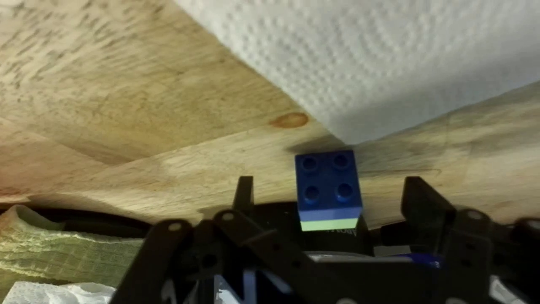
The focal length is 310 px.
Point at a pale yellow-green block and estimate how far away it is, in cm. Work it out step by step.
Position in the image: (346, 223)
Opposite edges: (301, 226), (356, 223)
Apparent size = sqrt((356 - 301)^2 + (226 - 223)^2) = 55 px
Actual size: about 3.1 cm
Depth = focal length * actual size / apparent size = 310 * 3.1 / 55 = 17.5 cm
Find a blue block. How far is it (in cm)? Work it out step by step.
Position in the image: (327, 176)
Opposite edges: (325, 153), (331, 219)
Apparent size = sqrt((331 - 325)^2 + (219 - 153)^2) = 66 px
Actual size: about 3.5 cm
Depth = focal length * actual size / apparent size = 310 * 3.5 / 66 = 16.4 cm
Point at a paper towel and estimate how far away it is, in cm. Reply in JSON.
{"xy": [381, 62], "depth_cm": 9.6}
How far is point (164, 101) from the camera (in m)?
0.122
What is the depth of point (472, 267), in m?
0.084
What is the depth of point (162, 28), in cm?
9.1
